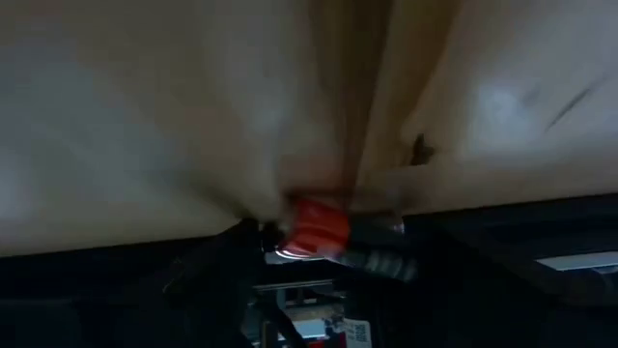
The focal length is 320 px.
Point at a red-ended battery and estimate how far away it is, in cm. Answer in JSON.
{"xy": [314, 230], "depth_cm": 8.7}
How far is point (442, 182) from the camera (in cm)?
9.1
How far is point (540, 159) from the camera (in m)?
0.084
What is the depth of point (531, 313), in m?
0.062
